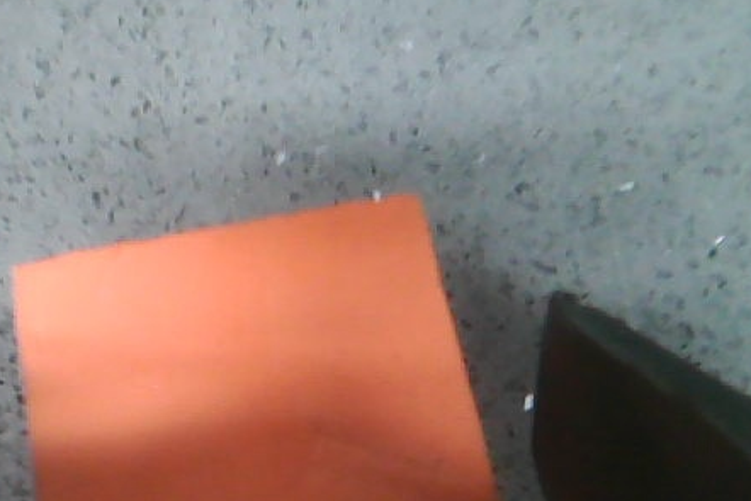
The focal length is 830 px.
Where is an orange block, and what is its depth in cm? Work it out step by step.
Pixel: (259, 437)
Edges: (35, 450), (472, 405)
Size in the image = sqrt((472 - 35)**2 + (450 - 405)**2) = 439 px
Physical size ~ 5.7 cm
Distance from the camera = focal length * physical size / size in the image = 830 * 5.7 / 439 = 10.8 cm
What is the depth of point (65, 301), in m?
0.115
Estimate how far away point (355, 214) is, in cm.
12.2
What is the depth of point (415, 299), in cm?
11.6
